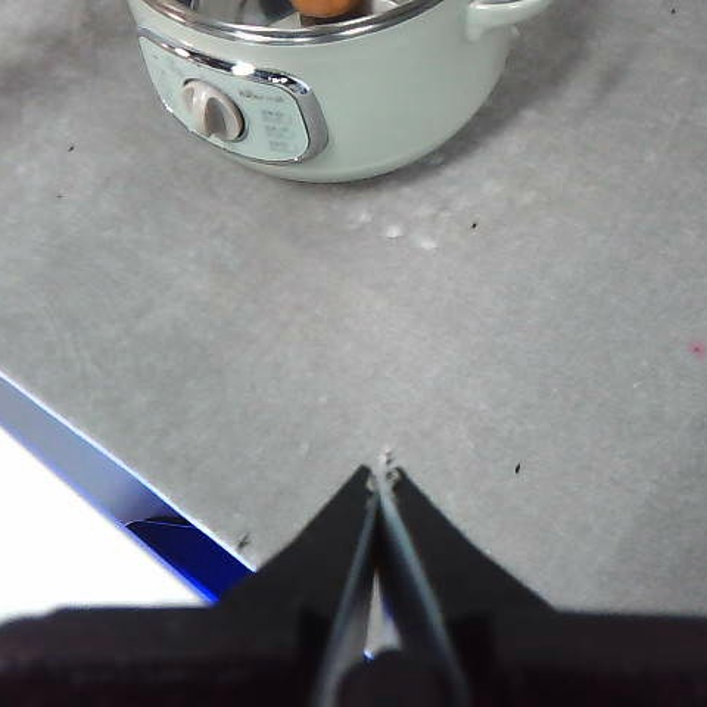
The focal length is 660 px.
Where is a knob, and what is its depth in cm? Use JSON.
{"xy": [215, 114], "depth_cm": 37.5}
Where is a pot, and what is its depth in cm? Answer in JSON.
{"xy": [333, 102], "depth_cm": 36.6}
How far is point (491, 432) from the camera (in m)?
0.39
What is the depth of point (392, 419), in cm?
39.8
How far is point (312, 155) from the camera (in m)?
0.40
